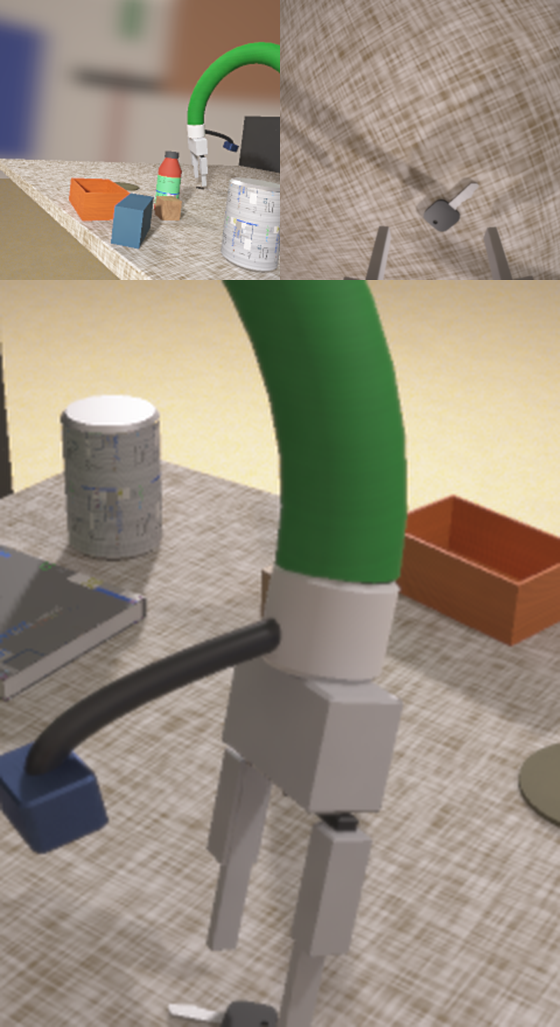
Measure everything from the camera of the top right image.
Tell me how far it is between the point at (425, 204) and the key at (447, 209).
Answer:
About 1.8 cm.
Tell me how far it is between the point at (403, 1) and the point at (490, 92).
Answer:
About 10.1 cm.
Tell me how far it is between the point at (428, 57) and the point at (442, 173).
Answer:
About 8.5 cm.
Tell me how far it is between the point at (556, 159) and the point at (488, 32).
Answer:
About 10.6 cm.
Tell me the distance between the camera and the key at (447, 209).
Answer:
About 13.9 cm.
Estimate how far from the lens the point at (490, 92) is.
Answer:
About 12.4 cm.
